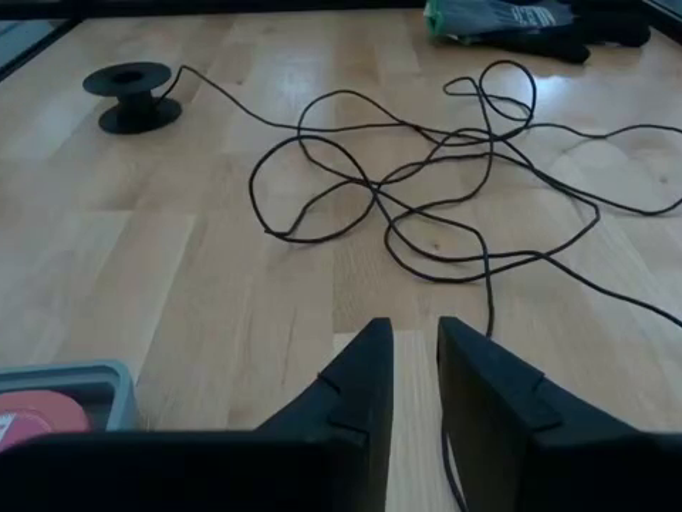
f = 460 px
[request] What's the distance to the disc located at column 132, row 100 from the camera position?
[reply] About 378 mm.
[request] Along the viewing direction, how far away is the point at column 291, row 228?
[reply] It's about 281 mm away.
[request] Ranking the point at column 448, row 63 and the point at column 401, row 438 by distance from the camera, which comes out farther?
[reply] It would be the point at column 448, row 63.
